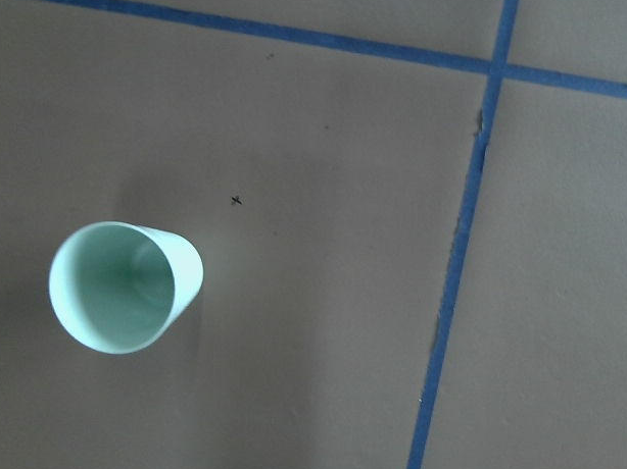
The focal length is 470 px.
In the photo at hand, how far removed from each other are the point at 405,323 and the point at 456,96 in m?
0.165

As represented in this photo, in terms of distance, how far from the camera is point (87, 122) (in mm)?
352

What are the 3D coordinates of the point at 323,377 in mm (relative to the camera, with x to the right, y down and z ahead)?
(7, 105, 347)

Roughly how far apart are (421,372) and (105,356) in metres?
0.236

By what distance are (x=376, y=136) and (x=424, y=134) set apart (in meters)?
0.034

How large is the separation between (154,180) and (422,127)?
0.198 meters

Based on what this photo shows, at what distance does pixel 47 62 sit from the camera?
1.155 feet

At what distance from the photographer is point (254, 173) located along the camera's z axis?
0.344m

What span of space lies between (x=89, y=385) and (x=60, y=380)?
23mm

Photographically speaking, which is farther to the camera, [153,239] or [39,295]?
[39,295]

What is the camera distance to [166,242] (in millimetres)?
289

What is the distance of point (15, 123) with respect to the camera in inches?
14.02

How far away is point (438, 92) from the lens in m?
0.332

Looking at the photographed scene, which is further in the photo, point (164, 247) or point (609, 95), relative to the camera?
point (609, 95)

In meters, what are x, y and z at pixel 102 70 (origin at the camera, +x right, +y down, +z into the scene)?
(-0.156, -0.121, 0.349)

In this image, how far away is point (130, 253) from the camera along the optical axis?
33.9 cm

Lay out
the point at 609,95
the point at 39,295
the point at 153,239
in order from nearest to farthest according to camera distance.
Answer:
1. the point at 153,239
2. the point at 609,95
3. the point at 39,295

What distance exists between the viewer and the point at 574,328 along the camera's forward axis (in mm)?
332

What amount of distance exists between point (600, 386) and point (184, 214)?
323 millimetres

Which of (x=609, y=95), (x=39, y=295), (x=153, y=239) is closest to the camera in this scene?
(x=153, y=239)

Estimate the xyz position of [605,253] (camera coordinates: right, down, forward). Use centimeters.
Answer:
(20.3, 1.3, 32.8)

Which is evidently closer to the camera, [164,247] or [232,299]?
[164,247]

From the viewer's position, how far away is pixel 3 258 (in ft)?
1.185
